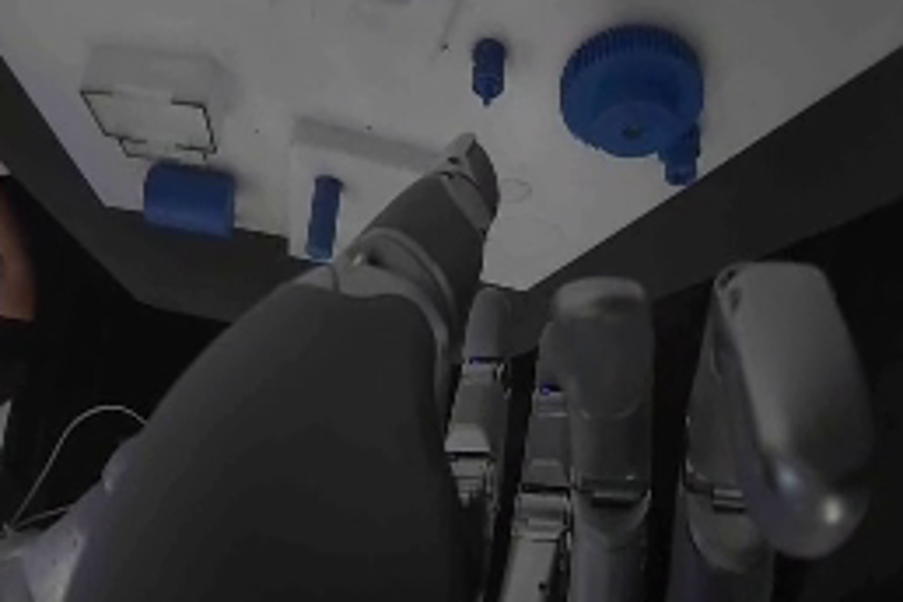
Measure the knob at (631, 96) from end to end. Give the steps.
True size ~ 4.9 cm
Opposite edges: (631, 26), (631, 159)
Apparent size = 159 - 26 = 133 px
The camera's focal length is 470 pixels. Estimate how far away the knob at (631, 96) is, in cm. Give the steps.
Distance from the camera = focal length * true size / apparent size = 470 * 4.9 / 133 = 17.3 cm
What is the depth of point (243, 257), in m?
0.46
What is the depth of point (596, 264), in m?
0.35
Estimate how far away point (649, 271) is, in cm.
34.6
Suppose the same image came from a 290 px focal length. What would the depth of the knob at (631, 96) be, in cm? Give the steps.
Distance from the camera = focal length * true size / apparent size = 290 * 4.9 / 133 = 10.7 cm
